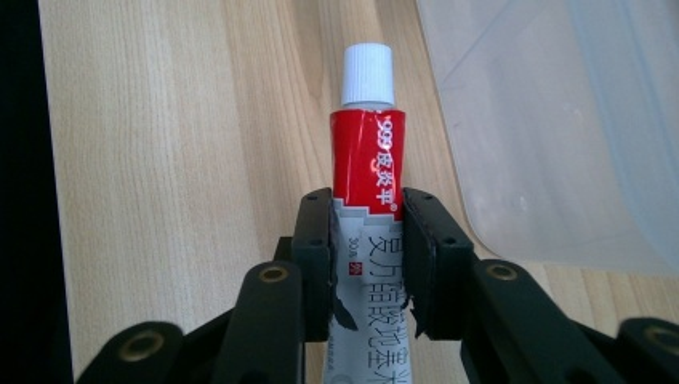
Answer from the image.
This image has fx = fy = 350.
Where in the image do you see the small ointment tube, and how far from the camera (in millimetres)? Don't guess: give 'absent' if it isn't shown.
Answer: 367,172, 85 mm
